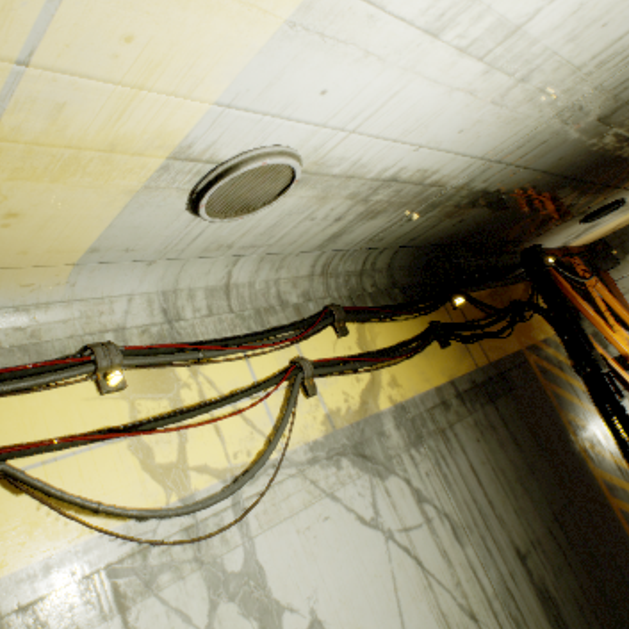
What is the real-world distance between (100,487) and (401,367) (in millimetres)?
4177

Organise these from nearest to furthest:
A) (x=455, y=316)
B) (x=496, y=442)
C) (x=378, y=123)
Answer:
(x=378, y=123) < (x=496, y=442) < (x=455, y=316)

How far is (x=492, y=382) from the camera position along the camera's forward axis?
864cm

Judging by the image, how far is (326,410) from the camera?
581cm

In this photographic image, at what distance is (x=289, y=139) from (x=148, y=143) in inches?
40.1

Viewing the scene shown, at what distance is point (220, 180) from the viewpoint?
355 cm

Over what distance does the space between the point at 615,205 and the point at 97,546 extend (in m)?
11.1

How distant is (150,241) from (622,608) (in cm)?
781

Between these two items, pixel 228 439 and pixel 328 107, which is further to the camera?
pixel 228 439

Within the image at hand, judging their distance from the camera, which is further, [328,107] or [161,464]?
[161,464]

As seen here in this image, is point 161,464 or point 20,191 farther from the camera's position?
point 161,464

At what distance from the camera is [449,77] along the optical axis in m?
3.83

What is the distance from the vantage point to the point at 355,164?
449cm

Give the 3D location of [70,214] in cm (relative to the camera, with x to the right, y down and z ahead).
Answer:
(-150, -61, 327)

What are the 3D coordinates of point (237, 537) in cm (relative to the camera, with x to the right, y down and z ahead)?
(-61, 168, 444)

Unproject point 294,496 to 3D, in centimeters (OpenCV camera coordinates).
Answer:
(-21, 154, 503)

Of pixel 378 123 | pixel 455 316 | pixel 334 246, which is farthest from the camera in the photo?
pixel 455 316

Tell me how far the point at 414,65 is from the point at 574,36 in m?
1.41

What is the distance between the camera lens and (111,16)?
2.07 meters

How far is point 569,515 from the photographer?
27.5 ft

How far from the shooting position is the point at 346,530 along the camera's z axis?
5.29m

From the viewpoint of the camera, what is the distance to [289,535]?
15.8ft

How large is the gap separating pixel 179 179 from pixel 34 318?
5.00 feet
